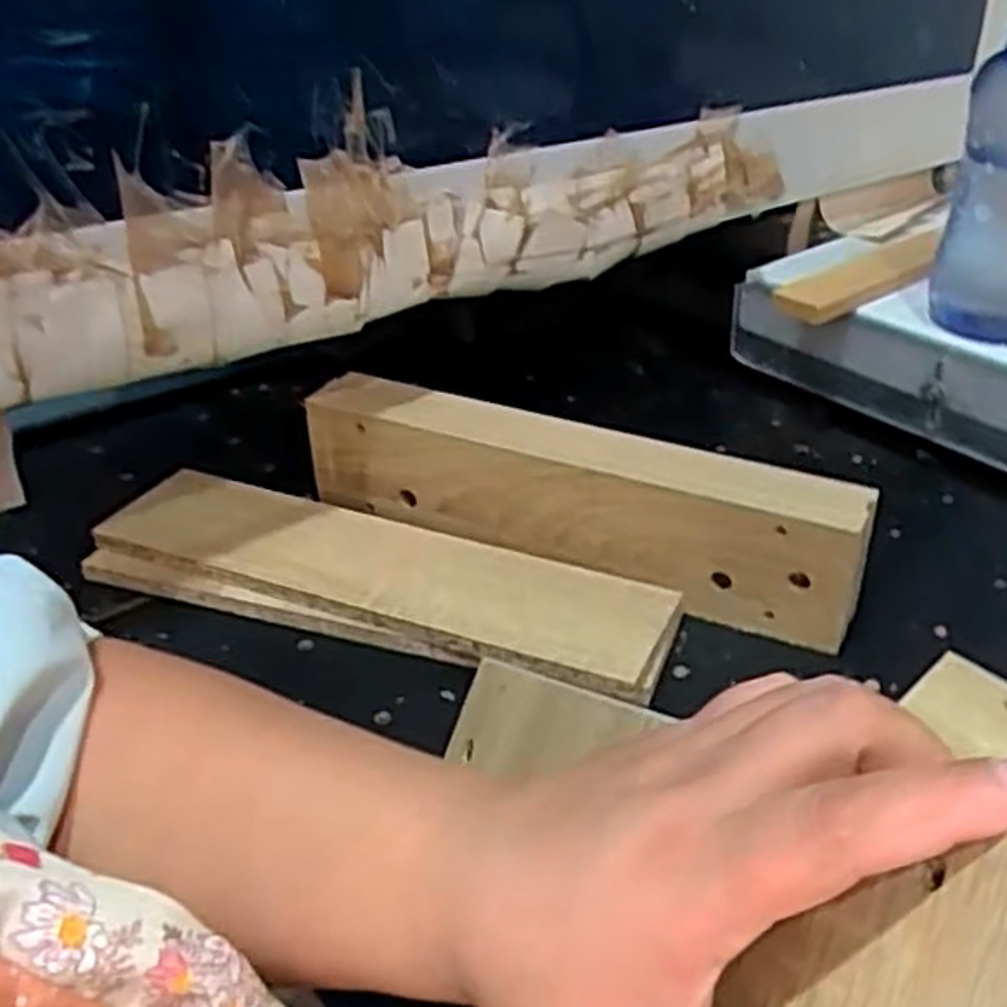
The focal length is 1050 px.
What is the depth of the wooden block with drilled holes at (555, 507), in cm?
68.9
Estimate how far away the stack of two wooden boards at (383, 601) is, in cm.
65.9
